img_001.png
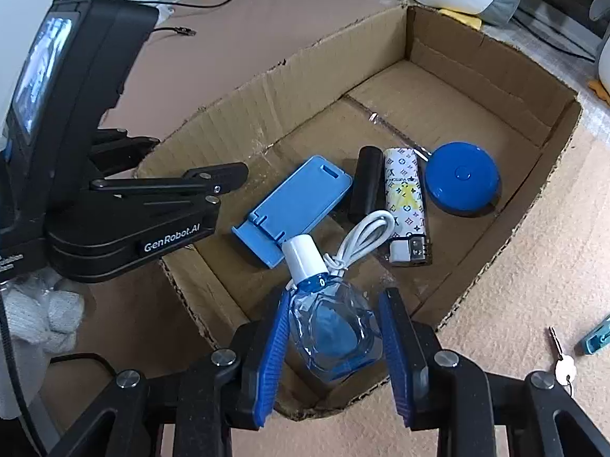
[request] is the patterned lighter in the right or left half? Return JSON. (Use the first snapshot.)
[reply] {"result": "right"}
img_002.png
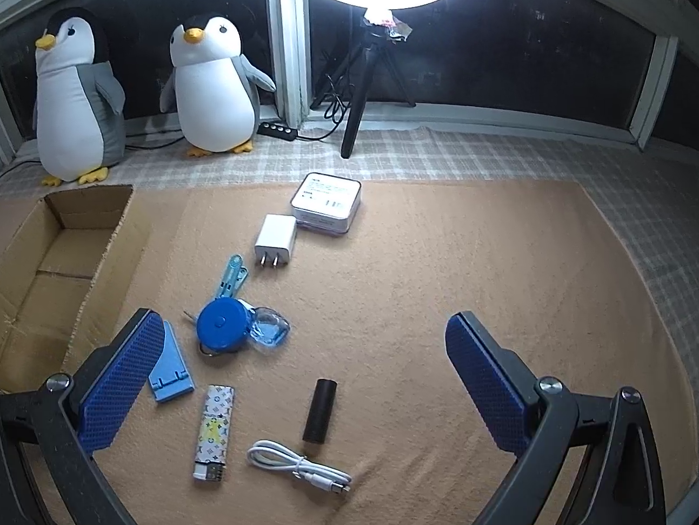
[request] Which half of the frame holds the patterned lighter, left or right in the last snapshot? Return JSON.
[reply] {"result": "left"}
